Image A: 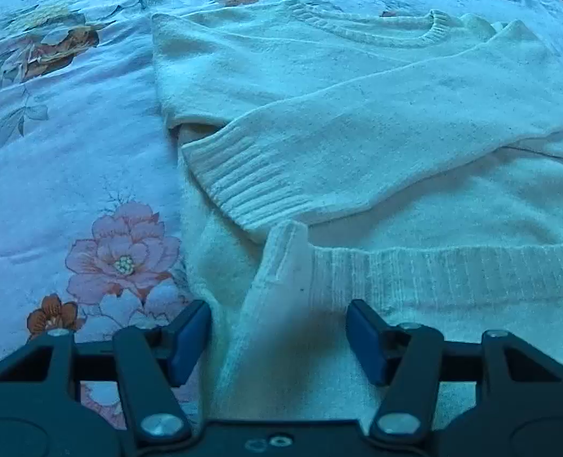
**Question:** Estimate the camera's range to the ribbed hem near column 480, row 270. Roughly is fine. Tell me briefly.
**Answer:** Depth: 17 cm.

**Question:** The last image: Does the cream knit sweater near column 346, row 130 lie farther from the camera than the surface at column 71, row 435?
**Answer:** yes

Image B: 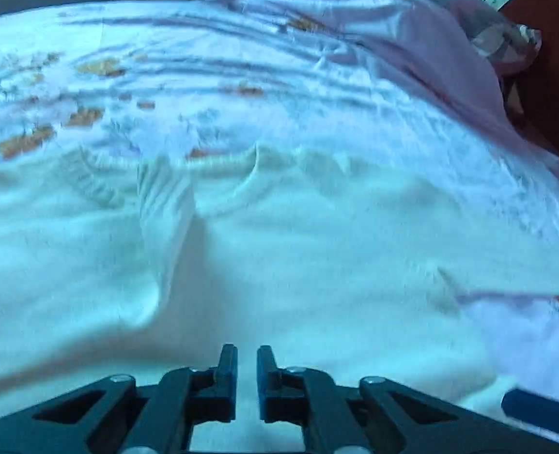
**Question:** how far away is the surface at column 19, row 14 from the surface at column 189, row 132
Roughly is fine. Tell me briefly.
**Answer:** 83 cm

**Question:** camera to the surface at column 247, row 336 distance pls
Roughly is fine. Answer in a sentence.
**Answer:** It's roughly 19 cm from the lens.

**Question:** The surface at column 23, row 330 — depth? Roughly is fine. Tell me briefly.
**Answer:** About 15 cm from the camera.

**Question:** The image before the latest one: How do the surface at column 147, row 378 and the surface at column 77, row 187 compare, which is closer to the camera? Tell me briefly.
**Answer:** The surface at column 147, row 378, I think.

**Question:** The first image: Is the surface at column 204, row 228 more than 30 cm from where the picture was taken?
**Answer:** no

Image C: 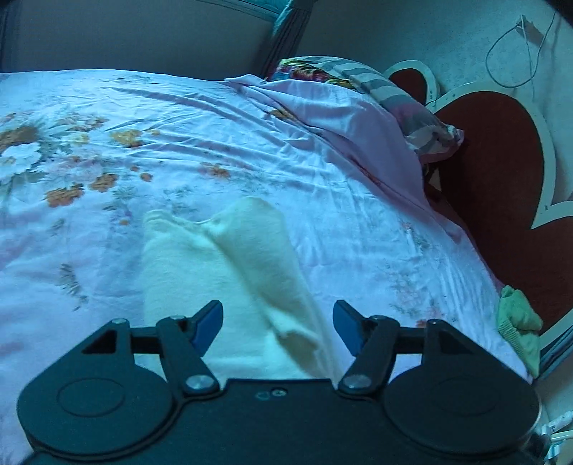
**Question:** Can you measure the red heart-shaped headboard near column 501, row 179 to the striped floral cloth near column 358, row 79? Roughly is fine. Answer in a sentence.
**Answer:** It comes to 65 cm.

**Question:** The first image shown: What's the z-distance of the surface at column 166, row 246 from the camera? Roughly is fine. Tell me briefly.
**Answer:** Roughly 19 cm.

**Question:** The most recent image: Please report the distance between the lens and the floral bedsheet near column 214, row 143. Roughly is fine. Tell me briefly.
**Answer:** Looks like 52 cm.

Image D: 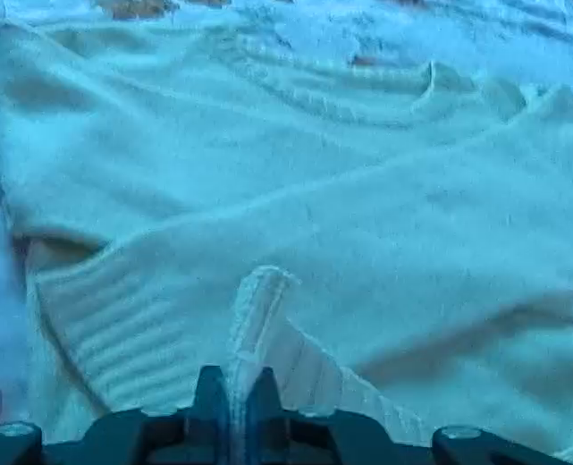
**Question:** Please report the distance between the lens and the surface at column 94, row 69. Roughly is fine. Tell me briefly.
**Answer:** About 34 cm.

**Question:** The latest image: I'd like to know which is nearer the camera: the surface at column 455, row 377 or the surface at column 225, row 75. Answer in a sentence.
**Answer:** That would be the surface at column 455, row 377.

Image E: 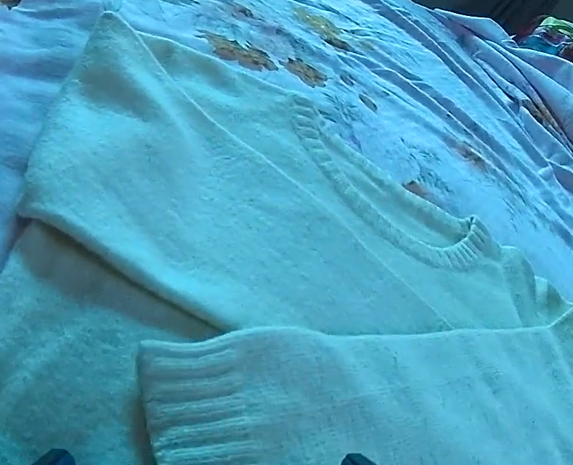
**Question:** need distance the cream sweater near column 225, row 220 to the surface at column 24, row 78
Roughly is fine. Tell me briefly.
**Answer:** ~13 cm

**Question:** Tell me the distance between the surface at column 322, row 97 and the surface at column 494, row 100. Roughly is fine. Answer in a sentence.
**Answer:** That's roughly 50 cm.

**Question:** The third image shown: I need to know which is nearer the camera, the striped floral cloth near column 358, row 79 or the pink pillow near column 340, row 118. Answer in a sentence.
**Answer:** That would be the pink pillow.

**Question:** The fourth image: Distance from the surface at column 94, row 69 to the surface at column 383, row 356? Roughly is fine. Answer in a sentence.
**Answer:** That's roughly 22 cm.

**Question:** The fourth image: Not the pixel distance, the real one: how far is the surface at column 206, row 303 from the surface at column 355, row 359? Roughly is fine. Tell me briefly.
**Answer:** Best guess: 6 cm.

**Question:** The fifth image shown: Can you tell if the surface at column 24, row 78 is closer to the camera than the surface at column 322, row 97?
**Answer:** yes

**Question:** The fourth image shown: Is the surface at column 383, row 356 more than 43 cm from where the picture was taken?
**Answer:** no

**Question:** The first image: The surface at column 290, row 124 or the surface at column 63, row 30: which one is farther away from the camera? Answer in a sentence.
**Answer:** I think the surface at column 63, row 30.

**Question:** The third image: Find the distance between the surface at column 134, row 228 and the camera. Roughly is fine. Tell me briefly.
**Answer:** Approximately 30 cm.

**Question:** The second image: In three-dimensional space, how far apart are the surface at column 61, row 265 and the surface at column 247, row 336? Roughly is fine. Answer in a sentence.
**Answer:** That's roughly 12 cm.

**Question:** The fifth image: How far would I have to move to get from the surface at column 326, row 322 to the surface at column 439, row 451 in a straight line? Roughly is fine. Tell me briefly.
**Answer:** Estimated: 8 cm.

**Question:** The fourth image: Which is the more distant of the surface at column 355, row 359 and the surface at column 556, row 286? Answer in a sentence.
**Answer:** The surface at column 556, row 286 is further.

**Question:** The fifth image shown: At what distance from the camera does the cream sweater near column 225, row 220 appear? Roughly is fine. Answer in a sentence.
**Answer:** It's roughly 24 cm from the lens.

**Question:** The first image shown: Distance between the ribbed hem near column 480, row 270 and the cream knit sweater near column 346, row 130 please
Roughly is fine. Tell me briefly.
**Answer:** Approximately 11 cm.

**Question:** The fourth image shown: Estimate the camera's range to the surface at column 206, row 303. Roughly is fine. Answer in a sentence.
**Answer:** I'd estimate 24 cm.

